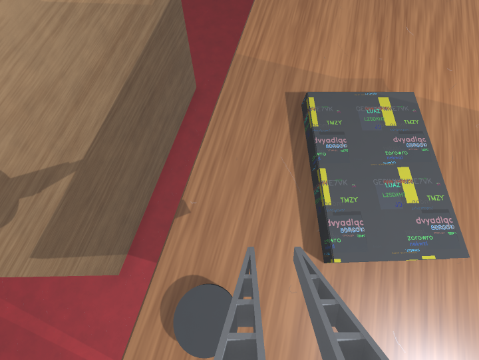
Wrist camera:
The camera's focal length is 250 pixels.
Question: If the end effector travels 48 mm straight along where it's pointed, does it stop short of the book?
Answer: yes

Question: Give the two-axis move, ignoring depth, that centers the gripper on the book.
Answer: right: 116 mm and up: 14 mm

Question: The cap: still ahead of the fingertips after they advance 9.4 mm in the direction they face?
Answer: yes

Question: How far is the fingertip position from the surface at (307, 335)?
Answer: 114 mm

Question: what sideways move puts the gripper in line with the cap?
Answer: left: 53 mm

